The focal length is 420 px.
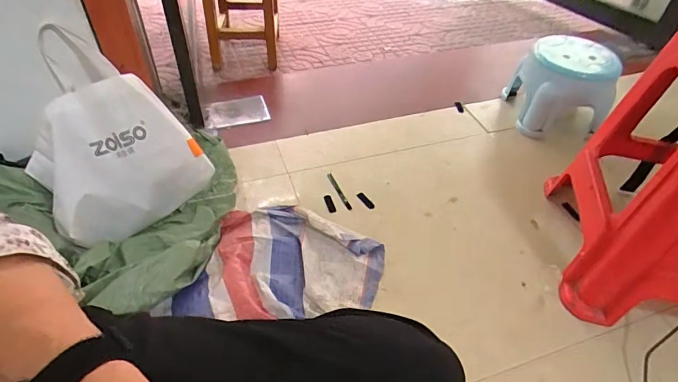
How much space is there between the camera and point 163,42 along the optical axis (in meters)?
1.475

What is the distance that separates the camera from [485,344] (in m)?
0.769

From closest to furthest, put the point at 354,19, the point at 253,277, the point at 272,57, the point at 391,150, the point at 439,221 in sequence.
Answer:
the point at 253,277 < the point at 439,221 < the point at 391,150 < the point at 272,57 < the point at 354,19

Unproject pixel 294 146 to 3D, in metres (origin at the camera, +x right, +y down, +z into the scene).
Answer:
(-0.118, -0.118, 1.105)

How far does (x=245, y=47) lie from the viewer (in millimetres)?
1418

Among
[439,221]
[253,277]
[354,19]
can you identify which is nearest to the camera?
[253,277]

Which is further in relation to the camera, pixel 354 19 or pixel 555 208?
pixel 354 19

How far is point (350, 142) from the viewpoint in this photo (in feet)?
3.679

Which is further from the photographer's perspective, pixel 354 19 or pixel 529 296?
pixel 354 19

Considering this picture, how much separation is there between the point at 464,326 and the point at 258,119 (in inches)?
29.30

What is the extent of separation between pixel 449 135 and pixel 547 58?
14.28 inches

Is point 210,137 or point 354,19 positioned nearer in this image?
point 210,137

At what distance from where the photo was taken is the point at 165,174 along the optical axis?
830 millimetres

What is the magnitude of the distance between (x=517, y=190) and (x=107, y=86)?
0.937 meters

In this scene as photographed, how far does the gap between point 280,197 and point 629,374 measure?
76.3 centimetres

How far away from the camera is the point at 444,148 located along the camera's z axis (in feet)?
3.847

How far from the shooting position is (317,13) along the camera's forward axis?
1.654 meters

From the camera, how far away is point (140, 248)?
798 millimetres

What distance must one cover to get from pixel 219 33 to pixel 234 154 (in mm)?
472

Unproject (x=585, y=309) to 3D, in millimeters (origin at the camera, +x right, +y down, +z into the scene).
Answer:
(473, 227, 810)

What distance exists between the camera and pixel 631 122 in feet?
3.004

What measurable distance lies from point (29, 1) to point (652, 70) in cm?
111.7

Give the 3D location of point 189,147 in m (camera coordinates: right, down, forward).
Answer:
(-0.307, -0.089, 0.865)
